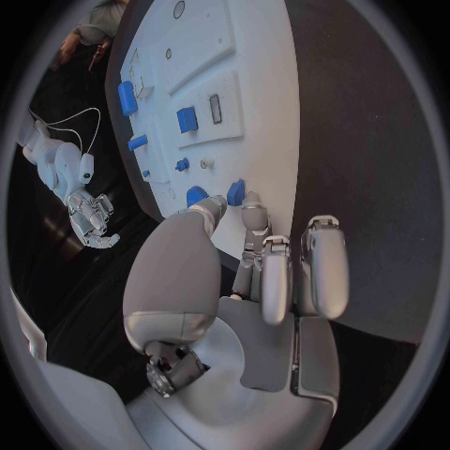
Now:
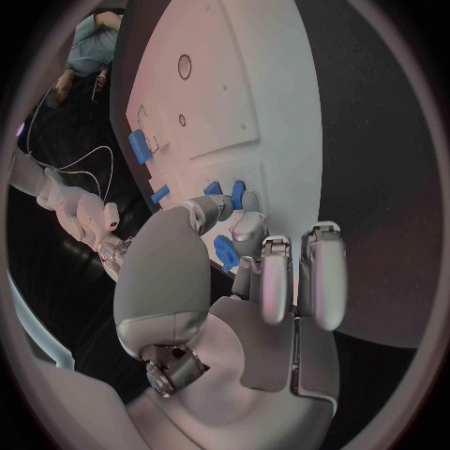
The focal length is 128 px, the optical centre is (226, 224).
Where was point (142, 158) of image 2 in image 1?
[127, 108]
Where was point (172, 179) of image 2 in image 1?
[151, 126]
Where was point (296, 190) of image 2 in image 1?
[273, 94]
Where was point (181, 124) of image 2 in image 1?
[167, 58]
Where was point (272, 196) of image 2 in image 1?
[247, 108]
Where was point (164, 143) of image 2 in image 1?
[149, 85]
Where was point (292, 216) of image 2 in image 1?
[271, 128]
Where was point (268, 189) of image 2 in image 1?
[243, 101]
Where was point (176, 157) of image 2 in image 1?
[158, 99]
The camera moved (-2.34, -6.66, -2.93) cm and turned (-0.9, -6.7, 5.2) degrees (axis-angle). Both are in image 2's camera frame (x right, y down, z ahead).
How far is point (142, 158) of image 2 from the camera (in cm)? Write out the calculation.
In image 1: (127, 108)
Lens distortion: too large to triangulate
Estimated depth ≈ 22.2 cm
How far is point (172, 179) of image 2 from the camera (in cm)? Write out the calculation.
In image 1: (151, 126)
Lens distortion: too large to triangulate
Estimated depth ≈ 23.1 cm
